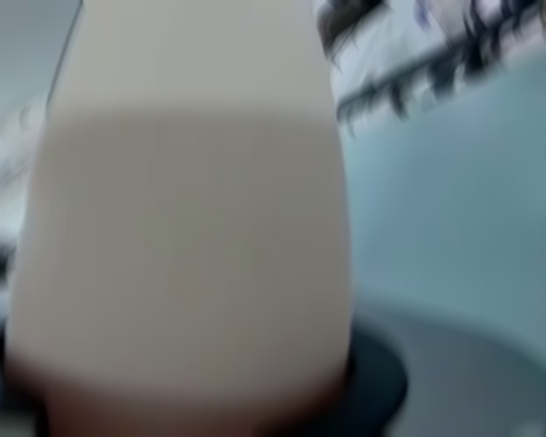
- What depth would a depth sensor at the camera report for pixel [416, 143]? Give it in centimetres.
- approximately 47.2 cm
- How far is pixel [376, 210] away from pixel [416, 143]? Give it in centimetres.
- approximately 14.8 cm
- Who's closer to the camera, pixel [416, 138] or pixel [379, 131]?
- pixel [416, 138]
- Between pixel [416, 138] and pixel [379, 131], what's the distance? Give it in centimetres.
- approximately 12.5 cm
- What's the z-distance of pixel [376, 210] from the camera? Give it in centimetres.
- approximately 44.4 cm
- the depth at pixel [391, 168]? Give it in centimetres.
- approximately 48.1 cm
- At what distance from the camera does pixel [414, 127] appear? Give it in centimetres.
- approximately 50.6 cm
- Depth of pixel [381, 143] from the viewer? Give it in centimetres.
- approximately 55.5 cm
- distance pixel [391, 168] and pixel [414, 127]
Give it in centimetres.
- approximately 10.7 cm
